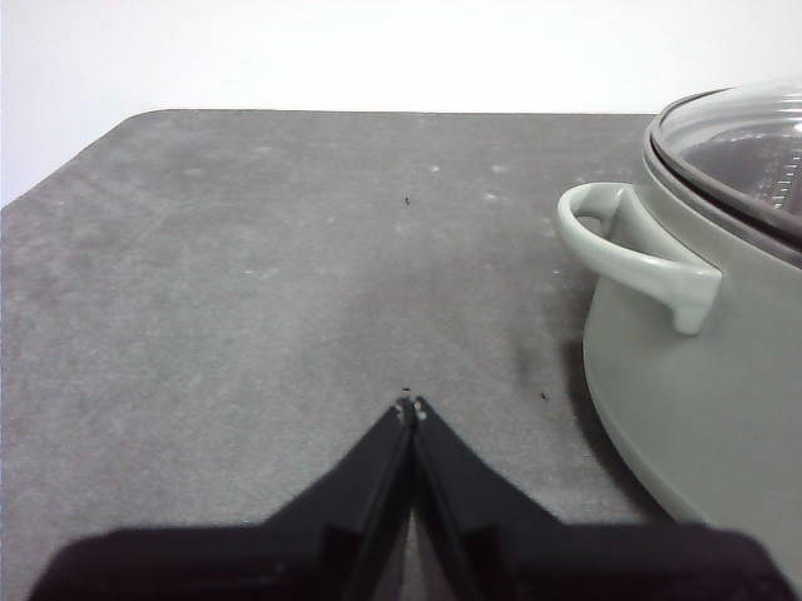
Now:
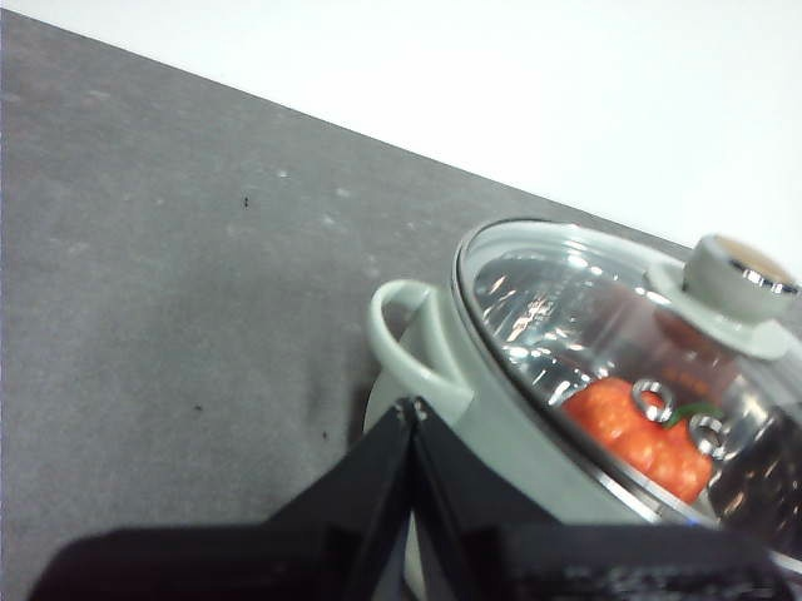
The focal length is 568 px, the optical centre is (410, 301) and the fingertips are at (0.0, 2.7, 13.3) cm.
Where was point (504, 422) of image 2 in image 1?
[778, 291]
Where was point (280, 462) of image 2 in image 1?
[502, 428]
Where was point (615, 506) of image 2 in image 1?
out of view
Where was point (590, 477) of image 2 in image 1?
out of view
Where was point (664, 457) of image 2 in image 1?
out of view
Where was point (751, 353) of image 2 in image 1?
out of view
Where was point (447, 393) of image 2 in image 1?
[686, 280]
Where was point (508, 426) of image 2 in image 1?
[785, 293]
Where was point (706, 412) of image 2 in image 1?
out of view
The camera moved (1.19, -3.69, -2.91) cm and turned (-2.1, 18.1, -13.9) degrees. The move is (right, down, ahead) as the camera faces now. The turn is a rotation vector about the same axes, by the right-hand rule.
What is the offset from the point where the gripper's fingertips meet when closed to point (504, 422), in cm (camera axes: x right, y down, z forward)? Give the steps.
Match in image 1: (778, 291)
Lens distortion: small
Without the rotation = (778, 291) rotated by (2.1, -18.1, 13.9) degrees = (557, 330)
Disparity in y = 330 − 422 = -92 px
Pixels from centre = 330 − 301 = 29 px
Depth = (focal length × move down − pixels from centre × move ahead) ÷ disparity = (568 × (-3.69) − 29 × (-2.91)) ÷ (-92) = (-2095.92 − (-84.39)) ÷ (-92) = -2011.53 ÷ (-92) = 21.9 cm
Right of the camera = (x − centre x) × depth ÷ focal length = (504 − 410) × 21.9 ÷ 568 = 3.6 cm
Down from the camera = (y − centre y) × depth ÷ focal length = (422 − 301) × 21.9 ÷ 568 = 4.7 cm
From the fingertips = (right, down, depth) − fingertips = (3.6, 4.7, 21.9) − (0.0, 2.7, 13.3) = (3.6, 2.0, 8.6) cm
Would closing now pinch that exact spot? no
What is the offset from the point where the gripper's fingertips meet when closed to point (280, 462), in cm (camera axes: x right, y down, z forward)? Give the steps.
Match in image 1: (502, 428)
Lens distortion: small
Without the rotation = (502, 428) rotated by (2.1, -18.1, 13.9) degrees = (292, 404)
Disparity in y = 404 − 462 = -58 px
Pixels from centre = 404 − 301 = 103 px
Depth = (focal length × move down − pixels from centre × move ahead) ÷ disparity = (568 × (-3.69) − 103 × (-2.91)) ÷ (-58) = (-2095.92 − (-299.73)) ÷ (-58) = -1796.19 ÷ (-58) = 31.0 cm
Right of the camera = (x − centre x) × depth ÷ focal length = (280 − 410) × 31.0 ÷ 568 = -7.1 cm
Down from the camera = (y − centre y) × depth ÷ focal length = (462 − 301) × 31.0 ÷ 568 = 8.8 cm
From the fingertips = (right, down, depth) − fingertips = (-7.1, 8.8, 31.0) − (0.0, 2.7, 13.3) = (-7.1, 6.1, 17.7) cm
Would closing now pinch that exact spot? no
